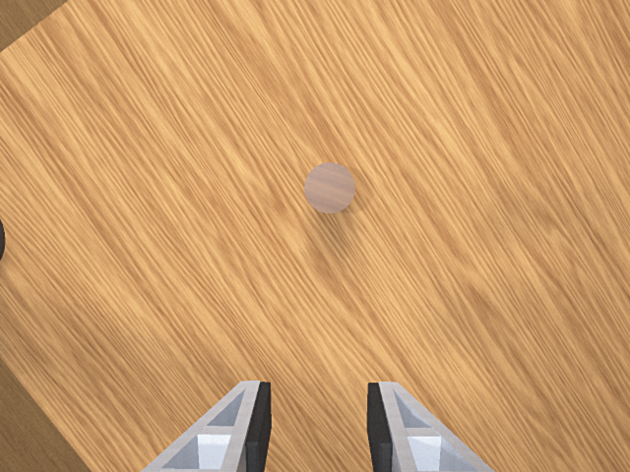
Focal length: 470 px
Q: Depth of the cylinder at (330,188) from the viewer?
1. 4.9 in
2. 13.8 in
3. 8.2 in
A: 2. 13.8 in
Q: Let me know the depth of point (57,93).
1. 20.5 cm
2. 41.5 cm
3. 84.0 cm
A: 2. 41.5 cm
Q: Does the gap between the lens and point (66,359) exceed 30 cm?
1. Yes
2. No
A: 1. Yes
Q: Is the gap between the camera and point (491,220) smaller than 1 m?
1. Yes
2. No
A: 1. Yes
